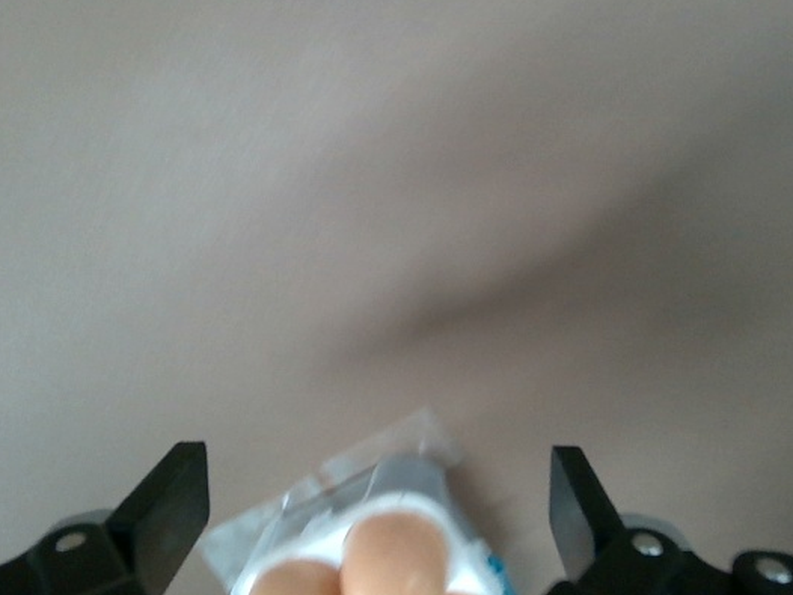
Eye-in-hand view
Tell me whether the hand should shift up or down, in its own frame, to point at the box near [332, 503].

down

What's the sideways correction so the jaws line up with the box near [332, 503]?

left 2.9 centimetres

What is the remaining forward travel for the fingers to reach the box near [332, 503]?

approx. 8.8 centimetres

